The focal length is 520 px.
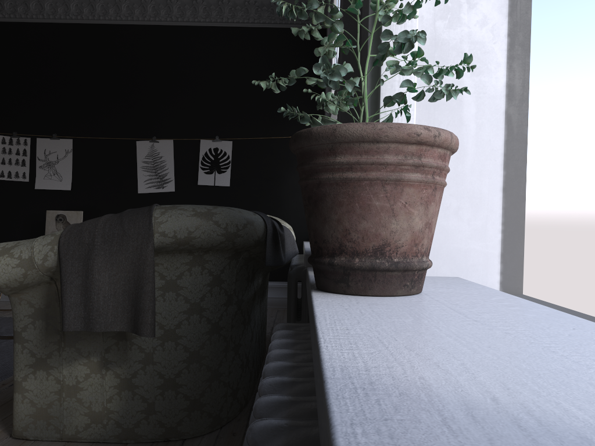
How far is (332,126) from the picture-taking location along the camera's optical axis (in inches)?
39.7

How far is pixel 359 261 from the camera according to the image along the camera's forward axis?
1.04 m

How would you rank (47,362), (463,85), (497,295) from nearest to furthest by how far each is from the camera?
(497,295), (463,85), (47,362)

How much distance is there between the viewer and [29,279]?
7.35 feet

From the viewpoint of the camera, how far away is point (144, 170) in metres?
6.50

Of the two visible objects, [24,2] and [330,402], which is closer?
[330,402]

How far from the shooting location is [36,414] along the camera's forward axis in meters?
2.43

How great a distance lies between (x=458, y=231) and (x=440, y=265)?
0.11 m

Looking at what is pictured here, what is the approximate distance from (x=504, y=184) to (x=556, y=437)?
4.16 feet

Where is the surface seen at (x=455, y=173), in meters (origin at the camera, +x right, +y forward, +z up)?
(0.47, 1.52, 0.18)

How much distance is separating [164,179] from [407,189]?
5.84m

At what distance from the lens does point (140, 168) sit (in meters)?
6.50

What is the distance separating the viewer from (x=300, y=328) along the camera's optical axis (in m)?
1.22

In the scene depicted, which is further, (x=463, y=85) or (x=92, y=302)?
(x=92, y=302)

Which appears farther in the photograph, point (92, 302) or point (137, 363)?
point (137, 363)

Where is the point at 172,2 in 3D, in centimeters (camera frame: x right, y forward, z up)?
(-156, 640, 287)

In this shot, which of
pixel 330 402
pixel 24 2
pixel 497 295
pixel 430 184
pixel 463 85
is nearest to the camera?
pixel 330 402

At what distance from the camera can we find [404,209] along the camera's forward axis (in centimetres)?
102

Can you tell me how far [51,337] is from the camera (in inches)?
95.0

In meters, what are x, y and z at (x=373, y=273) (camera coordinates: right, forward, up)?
(0.15, 1.04, -0.08)

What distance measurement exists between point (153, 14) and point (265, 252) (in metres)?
5.07

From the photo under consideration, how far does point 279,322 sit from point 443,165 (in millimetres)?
4651

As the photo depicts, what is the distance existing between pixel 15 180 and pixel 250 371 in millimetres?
5005
